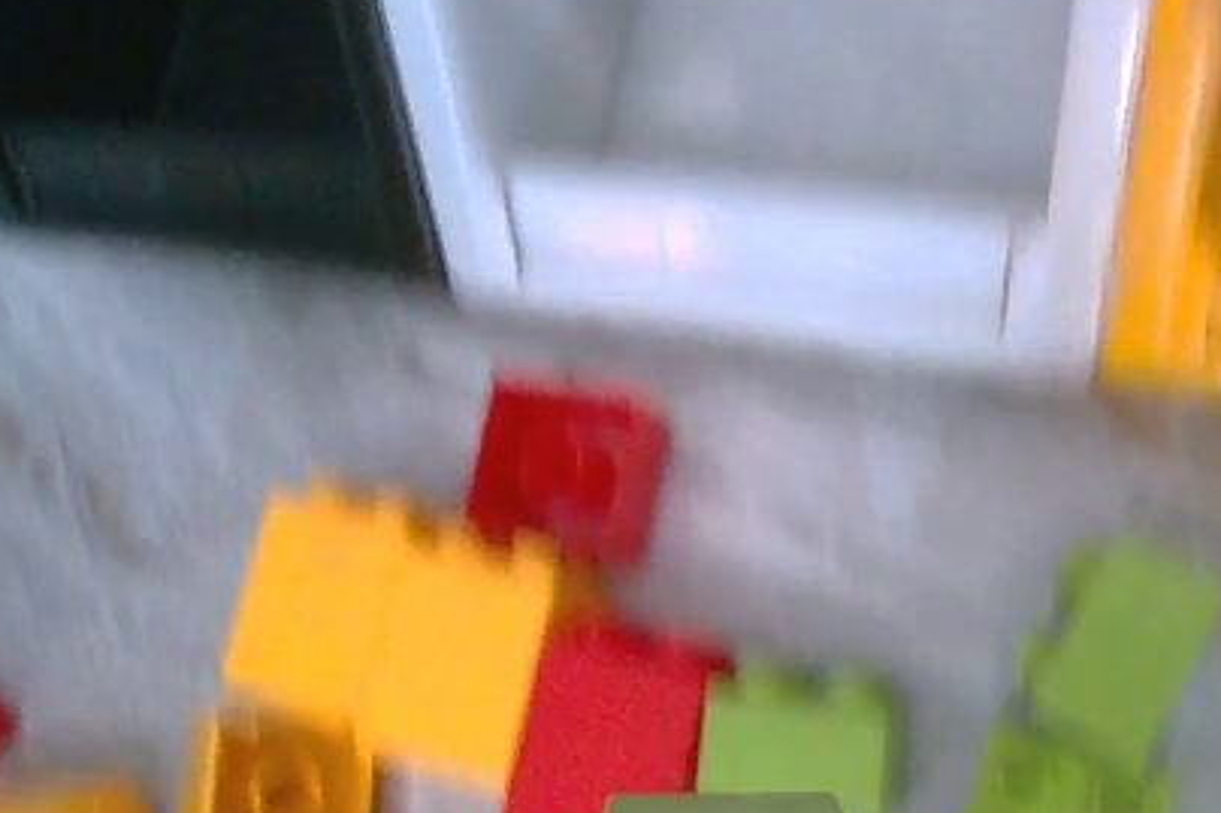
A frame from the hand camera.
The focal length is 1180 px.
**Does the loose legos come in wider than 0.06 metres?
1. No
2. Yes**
1

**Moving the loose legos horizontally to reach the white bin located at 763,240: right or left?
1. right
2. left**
1

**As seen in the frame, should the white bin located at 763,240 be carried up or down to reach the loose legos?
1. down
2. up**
1

